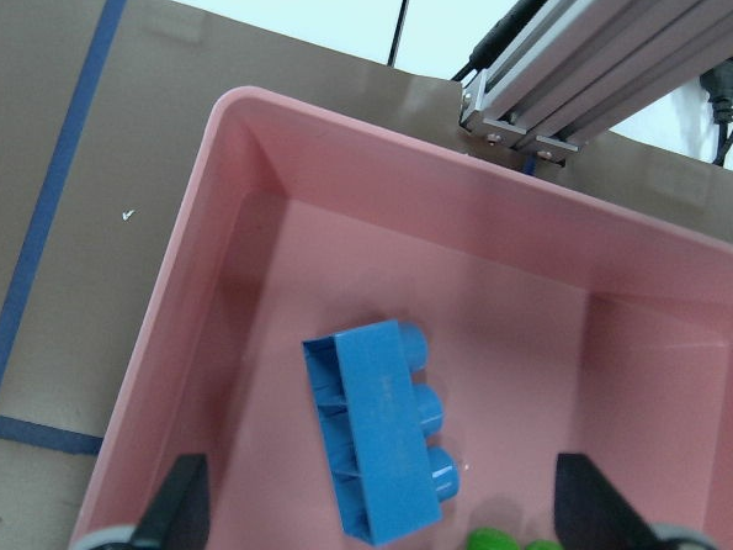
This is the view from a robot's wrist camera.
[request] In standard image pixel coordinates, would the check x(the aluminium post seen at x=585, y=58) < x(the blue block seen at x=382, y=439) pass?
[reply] no
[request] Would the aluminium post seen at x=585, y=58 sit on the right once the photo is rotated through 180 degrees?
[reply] no
